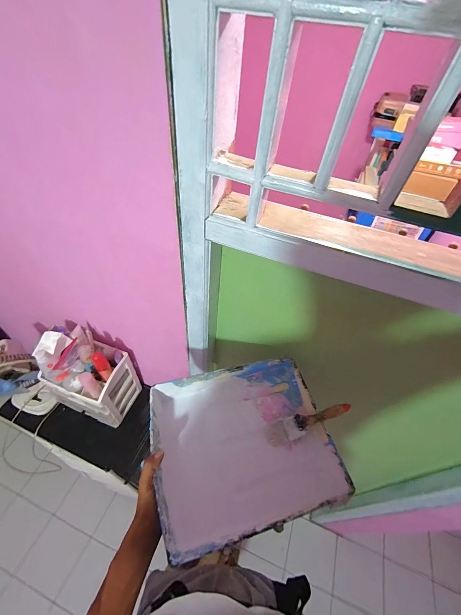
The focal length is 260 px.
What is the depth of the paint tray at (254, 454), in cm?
54.1
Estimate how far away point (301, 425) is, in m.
0.54
